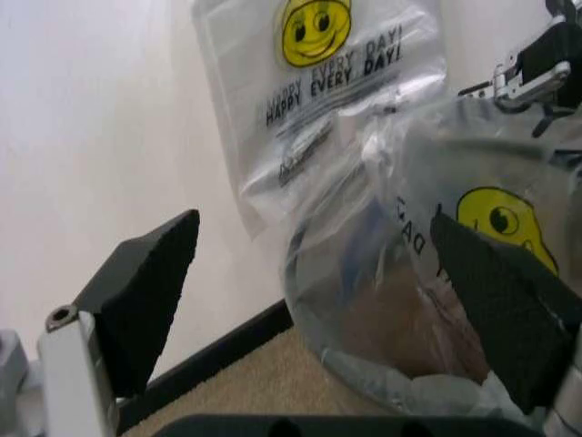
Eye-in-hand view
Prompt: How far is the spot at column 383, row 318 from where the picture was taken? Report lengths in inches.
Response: The camera is 12.1 in from the spot at column 383, row 318.

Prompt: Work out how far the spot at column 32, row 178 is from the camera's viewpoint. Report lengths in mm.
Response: It's roughly 374 mm from the lens.

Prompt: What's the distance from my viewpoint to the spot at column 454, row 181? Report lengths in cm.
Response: About 27.2 cm from the camera.

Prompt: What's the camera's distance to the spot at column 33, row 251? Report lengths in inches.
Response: Around 15.7 in.

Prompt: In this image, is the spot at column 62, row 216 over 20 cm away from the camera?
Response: Yes

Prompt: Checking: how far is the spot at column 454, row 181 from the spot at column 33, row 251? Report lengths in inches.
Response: Roughly 20.7 in.

